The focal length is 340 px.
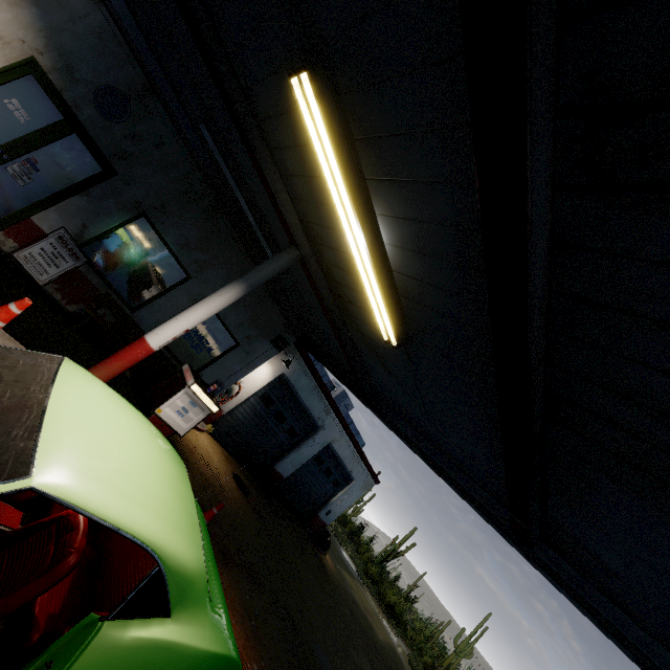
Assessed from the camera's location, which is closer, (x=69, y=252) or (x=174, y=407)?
(x=174, y=407)

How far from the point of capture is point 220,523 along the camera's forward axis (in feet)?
24.0

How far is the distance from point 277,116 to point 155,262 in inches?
213

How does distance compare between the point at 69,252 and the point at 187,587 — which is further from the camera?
the point at 69,252

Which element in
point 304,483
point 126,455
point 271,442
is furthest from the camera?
point 304,483

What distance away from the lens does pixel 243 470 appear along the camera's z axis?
12.3 metres

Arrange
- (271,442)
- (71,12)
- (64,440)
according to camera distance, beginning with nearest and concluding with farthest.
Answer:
(64,440) < (71,12) < (271,442)

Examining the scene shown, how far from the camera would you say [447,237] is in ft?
8.48

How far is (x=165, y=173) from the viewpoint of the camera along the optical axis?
714cm

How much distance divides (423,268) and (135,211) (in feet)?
22.2

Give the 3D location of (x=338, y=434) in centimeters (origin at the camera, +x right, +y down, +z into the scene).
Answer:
(16, 437, 1466)

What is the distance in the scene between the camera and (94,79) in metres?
6.06

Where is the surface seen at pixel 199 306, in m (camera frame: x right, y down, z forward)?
(-1.93, -0.41, 4.78)

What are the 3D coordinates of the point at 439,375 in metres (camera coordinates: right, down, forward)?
(1.30, 0.50, 4.17)

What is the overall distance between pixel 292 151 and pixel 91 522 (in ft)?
14.1

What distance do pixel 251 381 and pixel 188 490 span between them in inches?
330

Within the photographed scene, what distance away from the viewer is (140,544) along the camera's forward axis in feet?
6.91

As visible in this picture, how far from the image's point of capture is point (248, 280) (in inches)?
195

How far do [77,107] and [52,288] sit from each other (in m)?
3.48

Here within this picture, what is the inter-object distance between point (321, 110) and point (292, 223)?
2.25m

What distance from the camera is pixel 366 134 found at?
2654 mm

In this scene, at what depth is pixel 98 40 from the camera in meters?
5.90

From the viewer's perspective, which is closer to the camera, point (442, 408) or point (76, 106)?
point (442, 408)
